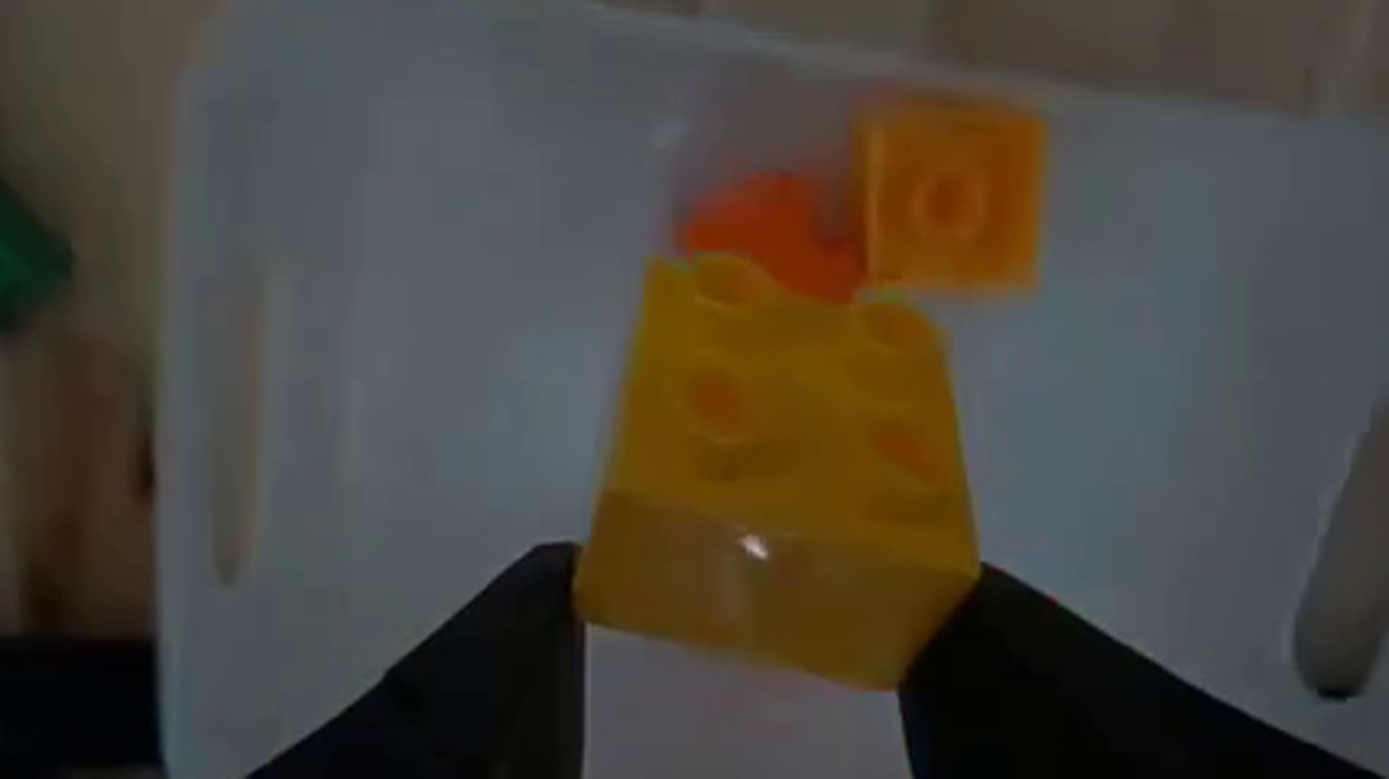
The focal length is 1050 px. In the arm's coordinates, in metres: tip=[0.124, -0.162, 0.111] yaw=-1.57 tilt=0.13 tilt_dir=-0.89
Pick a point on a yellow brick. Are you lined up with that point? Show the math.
Yellow brick: at (780, 478)
Going straight down, the gripper lands at: (746, 584)
Gap right in the image ≈ -0.001 m
Gap up in the image ≈ 0.018 m
Image right, in the arm's axes = (cos(yaw), sin(yaw)) = (cos(-1.57), sin(-1.57)) = (0.001, -1.000)
Image up, in the arm's axes = (-sin(yaw), cos(yaw)) = (1.000, 0.001)
Move = gap right · image right + gap up · image up = -0.001 · (0.001, -1.000) + 0.018 · (1.000, 0.001) = (0.018, 0.001) m
Target = tip + move = (0.124, -0.162) + (0.018, 0.001) = (0.142, -0.161) m
Distance to move = √(0.018² + 0.001²) = 0.018 m
Lined up (within 0.02 m)? 0.018 < 0.02, so yes
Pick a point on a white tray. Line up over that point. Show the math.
White tray: at (413, 296)
Going straight down, the gripper lands at: (746, 584)
Gap right in the image ≈ -0.047 m
Gap up in the image ≈ 0.010 m
Image right, in the arm's axes = (cos(yaw), sin(yaw)) = (cos(-1.57), sin(-1.57)) = (0.001, -1.000)
Image up, in the arm's axes = (-sin(yaw), cos(yaw)) = (1.000, 0.001)
Move = gap right · image right + gap up · image up = -0.047 · (0.001, -1.000) + 0.010 · (1.000, 0.001) = (0.010, 0.047) m
Target = tip + move = (0.124, -0.162) + (0.010, 0.047) = (0.134, -0.115) m
Distance to move = √(0.010² + 0.047²) = 0.048 m
Lined up before moving (within 0.02 m)? 0.048 ≥ 0.02, so no
